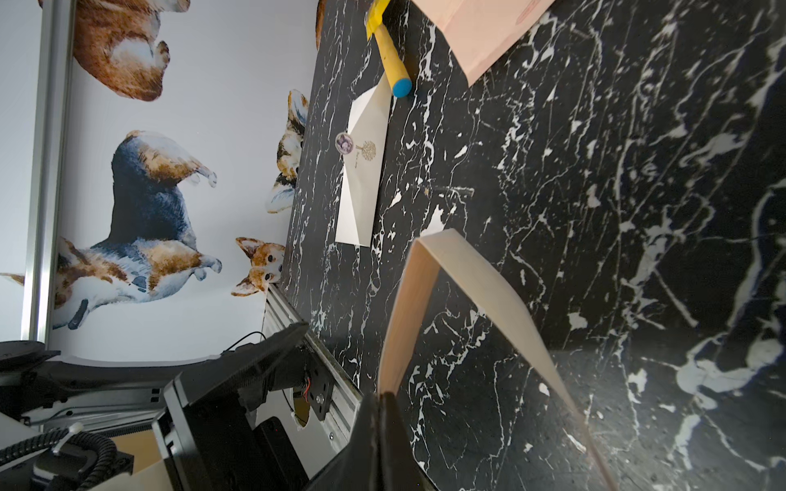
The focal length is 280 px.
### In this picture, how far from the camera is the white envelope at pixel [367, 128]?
36.4 centimeters

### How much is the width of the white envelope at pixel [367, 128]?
5.3 centimeters

